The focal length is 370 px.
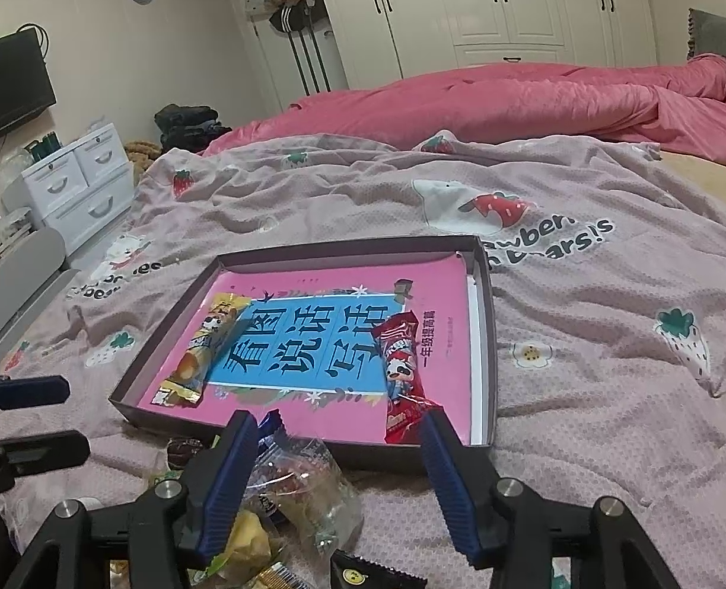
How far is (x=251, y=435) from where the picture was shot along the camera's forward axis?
4.15 inches

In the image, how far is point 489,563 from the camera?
5.9cm

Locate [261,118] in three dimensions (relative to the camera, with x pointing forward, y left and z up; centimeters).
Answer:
(309.8, 94.0, 170.5)

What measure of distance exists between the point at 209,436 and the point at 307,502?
4.17 inches

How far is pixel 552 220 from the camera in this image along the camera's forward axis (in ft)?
1.09

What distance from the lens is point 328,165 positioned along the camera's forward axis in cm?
61.6

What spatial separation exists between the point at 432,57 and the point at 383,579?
272.3 cm

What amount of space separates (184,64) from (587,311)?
2.88 meters

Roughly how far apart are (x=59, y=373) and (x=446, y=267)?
48.4 centimetres

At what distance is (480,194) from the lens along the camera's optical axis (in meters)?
0.40

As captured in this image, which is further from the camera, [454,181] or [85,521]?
[454,181]

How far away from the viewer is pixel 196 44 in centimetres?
211.4

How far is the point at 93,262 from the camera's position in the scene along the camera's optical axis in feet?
1.89

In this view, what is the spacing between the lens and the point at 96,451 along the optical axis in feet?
0.77

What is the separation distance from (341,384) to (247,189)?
47.5 cm

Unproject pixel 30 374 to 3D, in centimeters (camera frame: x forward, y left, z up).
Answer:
(34.1, 46.5, -10.2)

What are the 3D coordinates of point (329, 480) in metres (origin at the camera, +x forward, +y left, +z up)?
(0.165, 0.016, -0.093)

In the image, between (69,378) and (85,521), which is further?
(69,378)

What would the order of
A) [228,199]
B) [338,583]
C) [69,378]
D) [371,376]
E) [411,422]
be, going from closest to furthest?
[338,583], [411,422], [371,376], [69,378], [228,199]

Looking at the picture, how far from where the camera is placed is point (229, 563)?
13.9cm

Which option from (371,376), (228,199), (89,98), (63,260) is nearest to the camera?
(371,376)

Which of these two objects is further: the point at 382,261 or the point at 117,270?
the point at 117,270

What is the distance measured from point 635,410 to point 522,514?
0.18 m
